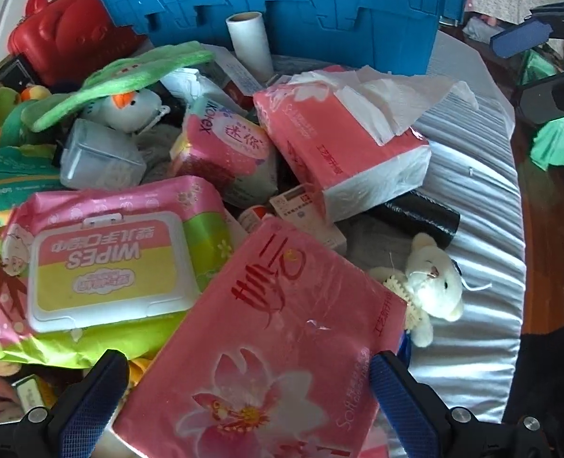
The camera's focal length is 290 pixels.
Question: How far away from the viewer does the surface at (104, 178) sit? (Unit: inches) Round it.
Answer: 7 inches.

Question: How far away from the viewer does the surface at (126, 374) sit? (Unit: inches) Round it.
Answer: 3 inches.

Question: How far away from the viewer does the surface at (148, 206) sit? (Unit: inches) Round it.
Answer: 6 inches.

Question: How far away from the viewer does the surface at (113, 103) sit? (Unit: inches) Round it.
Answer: 8 inches.

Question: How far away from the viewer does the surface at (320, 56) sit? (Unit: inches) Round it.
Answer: 15 inches.

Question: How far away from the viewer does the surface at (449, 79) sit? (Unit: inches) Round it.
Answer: 5 inches.

